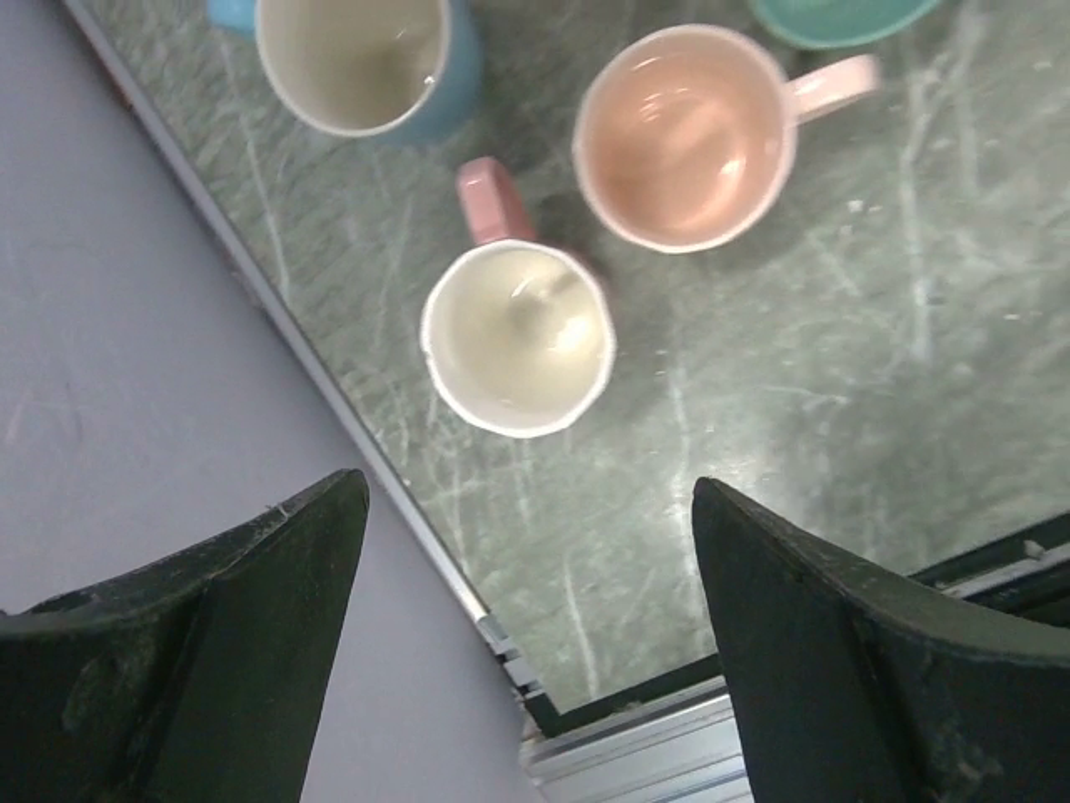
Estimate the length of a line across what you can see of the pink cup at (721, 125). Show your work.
True span ≈ 8.2 cm
Edges: (632, 45), (784, 181)
Span in the image = √((784 − 632)² + (181 − 45)²) = 204 px
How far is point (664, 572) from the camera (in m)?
0.417
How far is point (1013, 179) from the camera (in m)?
0.326
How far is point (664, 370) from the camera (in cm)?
38.2
